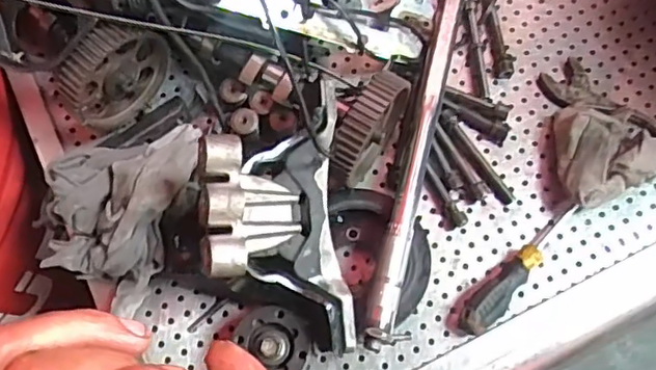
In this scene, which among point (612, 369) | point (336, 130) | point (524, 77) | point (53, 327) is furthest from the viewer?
point (612, 369)

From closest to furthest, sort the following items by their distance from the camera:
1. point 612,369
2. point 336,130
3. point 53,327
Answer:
point 53,327
point 336,130
point 612,369

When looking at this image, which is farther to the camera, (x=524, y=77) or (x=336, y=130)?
(x=524, y=77)

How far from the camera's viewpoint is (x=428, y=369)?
57.9 cm

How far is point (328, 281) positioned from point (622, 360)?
0.882 meters

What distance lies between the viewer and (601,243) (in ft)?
2.018

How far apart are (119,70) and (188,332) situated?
0.849 ft

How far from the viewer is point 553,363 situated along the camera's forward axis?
1.993 feet

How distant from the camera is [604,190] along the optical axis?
0.593 metres

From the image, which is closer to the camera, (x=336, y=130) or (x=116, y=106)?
(x=336, y=130)

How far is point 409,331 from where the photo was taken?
0.594 metres

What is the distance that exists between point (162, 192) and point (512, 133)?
14.44 inches

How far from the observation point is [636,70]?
68.2 cm

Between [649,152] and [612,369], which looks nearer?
[649,152]

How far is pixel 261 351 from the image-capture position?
0.543 m

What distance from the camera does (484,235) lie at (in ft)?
2.049

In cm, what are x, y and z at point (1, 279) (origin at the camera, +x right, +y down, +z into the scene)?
(-38.1, 11.0, 72.3)

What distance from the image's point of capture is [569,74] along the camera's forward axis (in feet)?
2.209

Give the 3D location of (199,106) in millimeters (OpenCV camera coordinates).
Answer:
(-135, -83, 653)

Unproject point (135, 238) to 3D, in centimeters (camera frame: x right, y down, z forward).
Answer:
(-16.5, 4.6, 53.0)

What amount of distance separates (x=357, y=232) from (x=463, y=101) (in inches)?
7.21

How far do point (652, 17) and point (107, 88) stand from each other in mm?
596

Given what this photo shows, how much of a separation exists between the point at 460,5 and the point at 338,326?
371mm
